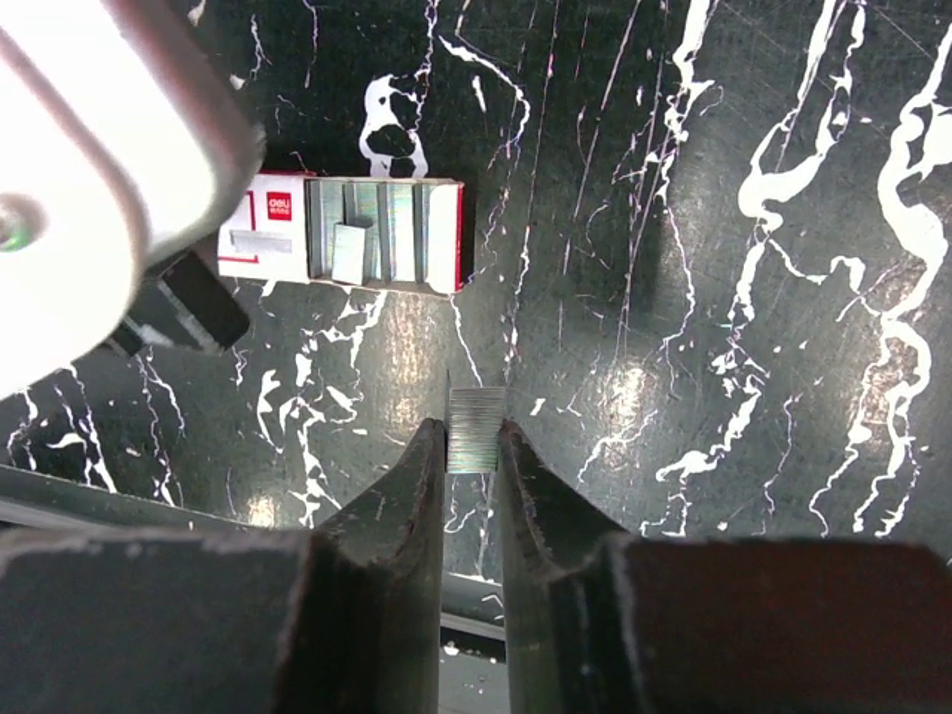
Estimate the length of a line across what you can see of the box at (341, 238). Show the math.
Real size ≈ 3.9 cm
Endpoints: (339, 285), (344, 178)
Size in pixels = √((344 − 339)² + (285 − 178)²) = 107 px
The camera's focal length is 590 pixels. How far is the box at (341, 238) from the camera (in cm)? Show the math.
Depth = focal length × real size / size in pixels = 590 × 3.9 / 107 = 21.5 cm
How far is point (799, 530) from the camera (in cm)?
22.1
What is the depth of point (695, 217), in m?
0.193
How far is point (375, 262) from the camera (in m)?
0.218
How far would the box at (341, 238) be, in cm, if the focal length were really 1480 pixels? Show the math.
Depth = focal length × real size / size in pixels = 1480 × 3.9 / 107 = 53.9 cm
